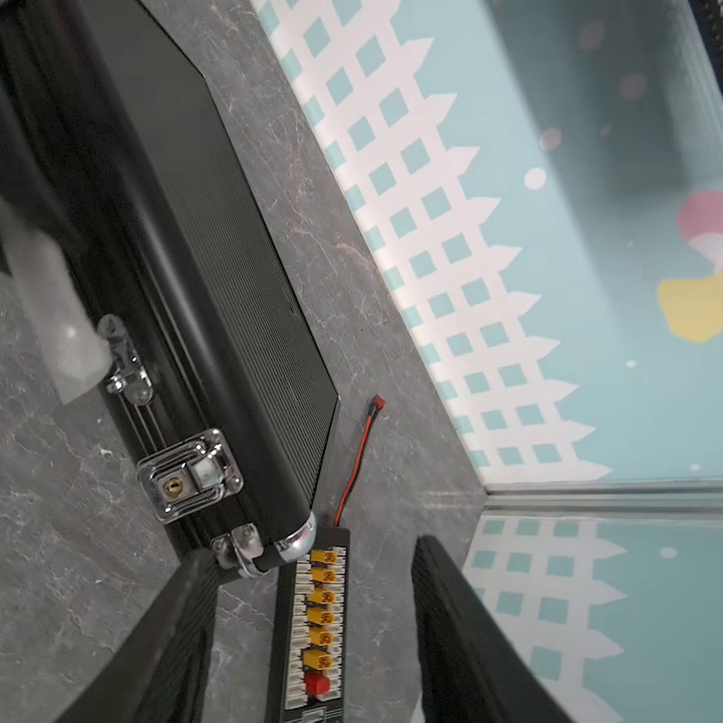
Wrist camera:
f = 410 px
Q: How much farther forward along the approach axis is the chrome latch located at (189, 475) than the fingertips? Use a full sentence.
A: Looking down the gripper's axis, the fingertips are behind the chrome latch located at (189, 475) by 0.057 meters.
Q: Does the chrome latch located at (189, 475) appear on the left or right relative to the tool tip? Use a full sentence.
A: To bring the tool in line with the chrome latch located at (189, 475), nudge it left.
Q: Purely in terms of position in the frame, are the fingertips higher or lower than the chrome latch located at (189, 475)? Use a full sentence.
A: The fingertips are lower in the frame.
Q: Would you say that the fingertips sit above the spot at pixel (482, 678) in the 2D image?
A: Yes.
